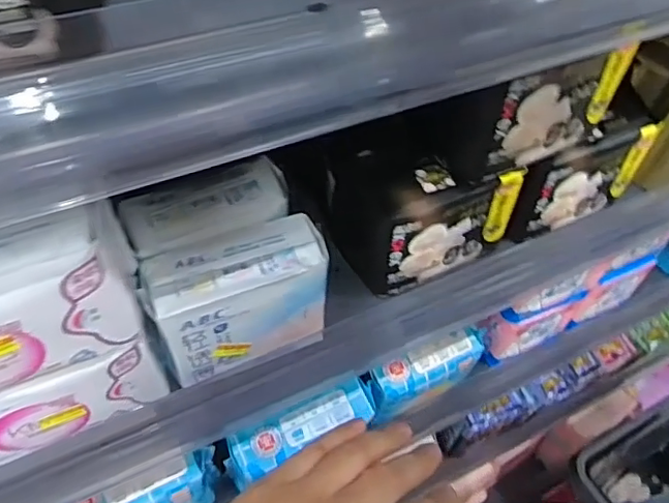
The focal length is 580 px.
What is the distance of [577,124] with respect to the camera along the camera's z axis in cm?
36.2

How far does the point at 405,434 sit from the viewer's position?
1.026ft

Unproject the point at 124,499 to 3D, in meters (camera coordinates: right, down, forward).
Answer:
(-0.165, 0.194, 0.473)

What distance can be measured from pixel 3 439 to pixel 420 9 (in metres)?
0.295

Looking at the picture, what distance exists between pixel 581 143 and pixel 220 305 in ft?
0.838

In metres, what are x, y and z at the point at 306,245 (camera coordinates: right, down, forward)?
(-0.016, -0.003, 0.339)

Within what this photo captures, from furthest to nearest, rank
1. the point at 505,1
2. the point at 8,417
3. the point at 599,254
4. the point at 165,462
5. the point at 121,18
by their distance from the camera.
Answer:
the point at 599,254 → the point at 165,462 → the point at 8,417 → the point at 505,1 → the point at 121,18

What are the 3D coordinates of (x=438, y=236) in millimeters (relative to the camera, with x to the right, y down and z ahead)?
(68, -10, 377)

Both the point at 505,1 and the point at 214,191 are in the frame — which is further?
the point at 214,191

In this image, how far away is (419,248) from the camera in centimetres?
37.9

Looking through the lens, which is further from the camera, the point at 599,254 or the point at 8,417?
the point at 599,254

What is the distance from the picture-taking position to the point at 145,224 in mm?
338

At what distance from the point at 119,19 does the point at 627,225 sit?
458mm

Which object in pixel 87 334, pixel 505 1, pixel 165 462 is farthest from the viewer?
pixel 165 462

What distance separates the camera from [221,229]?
0.342m

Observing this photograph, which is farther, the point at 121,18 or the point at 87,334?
the point at 87,334

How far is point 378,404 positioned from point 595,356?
1.578 feet

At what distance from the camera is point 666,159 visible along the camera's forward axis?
456mm

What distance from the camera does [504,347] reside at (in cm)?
61.1

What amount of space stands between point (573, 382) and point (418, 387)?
41.2cm

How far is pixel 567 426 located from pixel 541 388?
0.287 m

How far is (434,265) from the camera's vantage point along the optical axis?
0.406m

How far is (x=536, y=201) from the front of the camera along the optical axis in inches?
16.12
